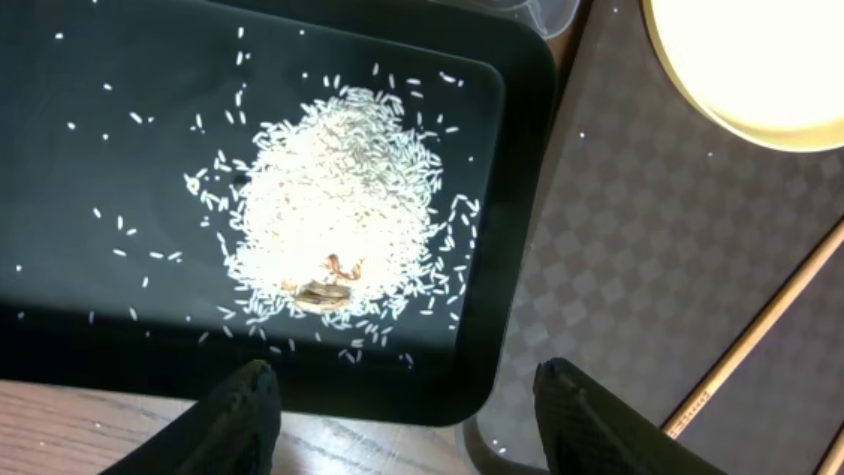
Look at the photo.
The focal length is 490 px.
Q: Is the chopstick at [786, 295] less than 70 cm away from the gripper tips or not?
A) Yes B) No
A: A
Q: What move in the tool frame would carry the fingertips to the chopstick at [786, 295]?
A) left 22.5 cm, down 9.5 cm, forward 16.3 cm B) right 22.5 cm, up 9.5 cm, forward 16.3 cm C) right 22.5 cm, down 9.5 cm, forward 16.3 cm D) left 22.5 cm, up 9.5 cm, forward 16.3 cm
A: C
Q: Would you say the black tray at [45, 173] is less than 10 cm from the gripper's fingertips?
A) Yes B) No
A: B
